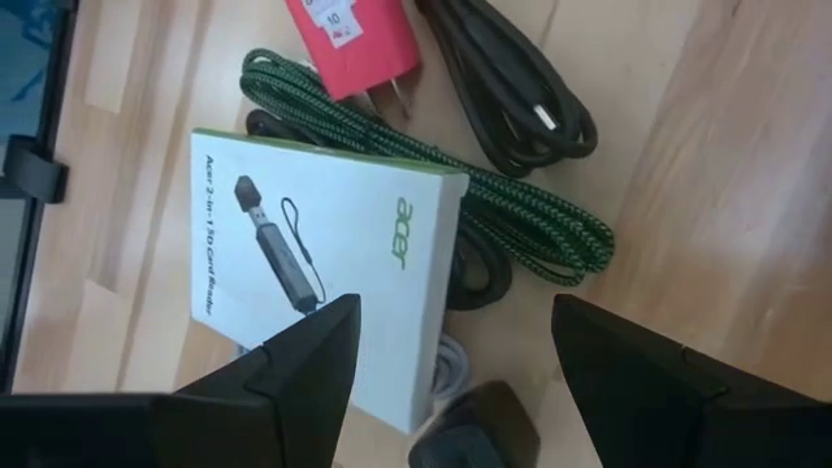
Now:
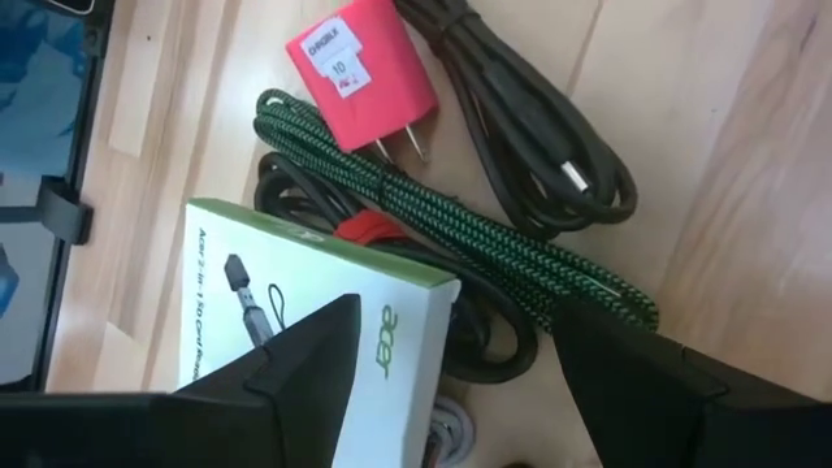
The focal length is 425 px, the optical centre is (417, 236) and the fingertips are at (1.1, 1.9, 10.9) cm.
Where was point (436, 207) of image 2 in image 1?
[419, 153]
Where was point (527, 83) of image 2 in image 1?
[502, 34]
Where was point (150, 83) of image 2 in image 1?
[129, 39]
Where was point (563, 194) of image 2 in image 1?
[535, 131]
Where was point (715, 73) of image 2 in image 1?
[665, 31]
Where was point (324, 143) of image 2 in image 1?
[312, 96]
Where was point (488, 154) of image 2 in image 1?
[469, 99]
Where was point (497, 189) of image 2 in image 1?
[477, 131]
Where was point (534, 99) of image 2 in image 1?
[509, 48]
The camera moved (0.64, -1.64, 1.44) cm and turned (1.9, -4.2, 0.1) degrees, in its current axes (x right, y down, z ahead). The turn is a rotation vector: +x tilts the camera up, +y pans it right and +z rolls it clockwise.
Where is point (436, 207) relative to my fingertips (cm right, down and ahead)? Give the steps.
In image 1: (419, 153)
Lens distortion: small
Corrected for the turn = (419, 153) rotated by (-1.9, 4.2, -0.1) degrees = (450, 167)
Shift in y = 167 - 207 = -40 px
Pixels from centre = 167 - 236 = -69 px
Depth = (focal length * move down - pixels from centre * move ahead) / shift = (425 * (-1.64) - (-69) * 1.44) / (-40) = (-697 - (-99.36)) / (-40) = -597.64 / (-40) = 14.9 cm
Right of the camera = (x - centre x) * depth / focal length = (436 - 417) * 14.9 / 425 = 0.7 cm
Down from the camera = (y - centre y) * depth / focal length = (207 - 236) * 14.9 / 425 = -1.0 cm
Offset = (right, down, depth) - fingertips = (0.7, -1.0, 14.9) - (1.1, 1.9, 10.9) = (-0.4, -2.9, 4.0) cm
Between the fingers? no
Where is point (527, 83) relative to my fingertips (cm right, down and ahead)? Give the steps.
In image 1: (502, 34)
Lens distortion: small
Corrected for the turn = (502, 34) rotated by (-1.9, 4.2, -0.1) degrees = (533, 48)
Shift in y = 48 - 83 = -35 px
Pixels from centre = 48 - 236 = -188 px
Depth = (focal length * move down - pixels from centre * move ahead) / shift = (425 * (-1.64) - (-188) * 1.44) / (-35) = (-697 - (-270.72)) / (-35) = -426.28 / (-35) = 12.2 cm
Right of the camera = (x - centre x) * depth / focal length = (527 - 417) * 12.2 / 425 = 3.2 cm
Down from the camera = (y - centre y) * depth / focal length = (83 - 236) * 12.2 / 425 = -4.4 cm
Offset = (right, down, depth) - fingertips = (3.2, -4.4, 12.2) - (1.1, 1.9, 10.9) = (2.1, -6.3, 1.3) cm
Between the fingers? no
